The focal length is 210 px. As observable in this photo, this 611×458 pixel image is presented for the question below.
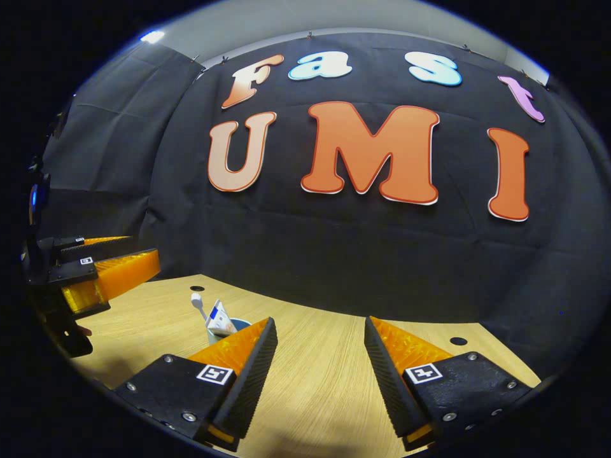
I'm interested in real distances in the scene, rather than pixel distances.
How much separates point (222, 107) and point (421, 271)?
89.2 cm

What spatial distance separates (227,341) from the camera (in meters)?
0.11

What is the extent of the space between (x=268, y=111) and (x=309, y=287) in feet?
2.05

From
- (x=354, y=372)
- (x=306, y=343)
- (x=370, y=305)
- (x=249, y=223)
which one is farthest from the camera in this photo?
(x=249, y=223)

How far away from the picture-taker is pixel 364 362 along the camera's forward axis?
1.058ft

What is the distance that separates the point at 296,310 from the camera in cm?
57.9

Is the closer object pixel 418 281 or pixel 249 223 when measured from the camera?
pixel 418 281

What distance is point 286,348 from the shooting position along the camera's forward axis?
373 millimetres

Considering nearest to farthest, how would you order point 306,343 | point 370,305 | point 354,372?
point 354,372, point 306,343, point 370,305

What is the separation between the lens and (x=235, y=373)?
0.07 metres

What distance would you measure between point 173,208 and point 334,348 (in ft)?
2.74

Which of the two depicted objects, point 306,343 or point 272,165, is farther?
point 272,165

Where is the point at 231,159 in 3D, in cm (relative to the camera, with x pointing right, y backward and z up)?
(-23.9, -59.6, 25.5)

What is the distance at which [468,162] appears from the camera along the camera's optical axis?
35.6 centimetres

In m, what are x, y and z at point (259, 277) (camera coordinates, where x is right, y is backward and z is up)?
(-0.152, -0.640, -0.179)

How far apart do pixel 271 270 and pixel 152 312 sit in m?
0.40

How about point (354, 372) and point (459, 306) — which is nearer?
point (354, 372)

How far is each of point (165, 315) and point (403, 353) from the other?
0.57m

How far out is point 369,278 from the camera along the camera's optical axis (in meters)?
0.51

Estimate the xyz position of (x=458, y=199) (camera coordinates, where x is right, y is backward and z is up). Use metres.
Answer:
(0.365, -0.387, 0.085)

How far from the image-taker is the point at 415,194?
0.43m

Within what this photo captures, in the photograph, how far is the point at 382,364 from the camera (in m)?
0.09

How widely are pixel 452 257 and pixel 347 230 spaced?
28.9cm
